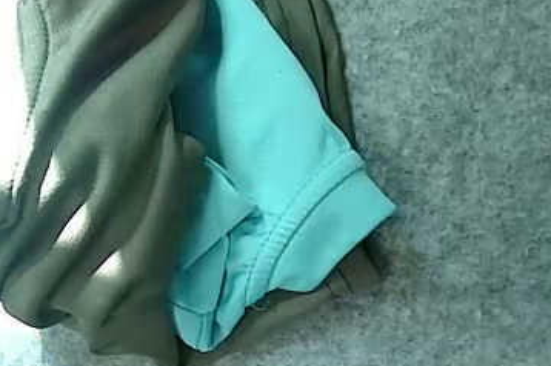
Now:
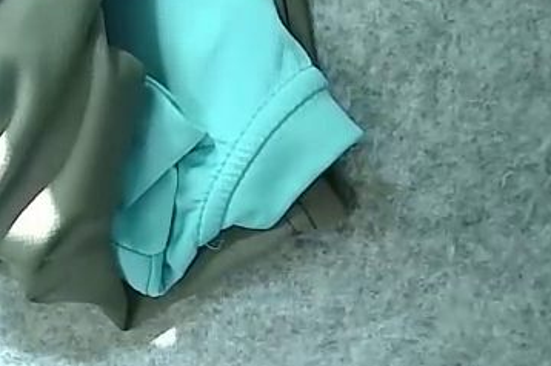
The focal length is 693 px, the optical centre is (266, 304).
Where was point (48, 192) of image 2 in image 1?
[117, 255]
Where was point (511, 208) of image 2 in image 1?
[534, 277]
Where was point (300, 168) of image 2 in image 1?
[339, 237]
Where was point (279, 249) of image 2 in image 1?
[318, 311]
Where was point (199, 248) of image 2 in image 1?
[246, 308]
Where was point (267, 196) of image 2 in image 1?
[308, 262]
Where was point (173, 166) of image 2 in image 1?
[225, 234]
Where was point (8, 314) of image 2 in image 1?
[69, 365]
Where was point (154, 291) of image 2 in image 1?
[204, 346]
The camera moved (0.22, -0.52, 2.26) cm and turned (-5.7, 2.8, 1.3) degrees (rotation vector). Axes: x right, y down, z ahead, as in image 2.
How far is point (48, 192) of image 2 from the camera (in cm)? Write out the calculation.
Match in image 1: (117, 255)
Lens distortion: small
With the camera's turn undone = (117, 255) rotated by (5.7, -2.8, -1.3) degrees = (77, 188)
Disparity in x = 77 - 48 = 29 px
Pixels from centre = 77 - 266 = -189 px
Depth = (focal length * move right - pixels from centre * move ahead) / disparity = (693 * 0.22 - (-189) * 2.26) / 29 = (152.46 - (-427.14)) / 29 = 579.6 / 29 = 20.0 cm
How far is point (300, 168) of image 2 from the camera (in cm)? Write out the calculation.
Match in image 1: (339, 237)
Lens distortion: small
With the camera's turn undone = (339, 237) rotated by (5.7, -2.8, -1.3) degrees = (303, 166)
Disparity in x = 303 - 300 = 3 px, too small to triangulate
Depth by eye: about 22.1 cm
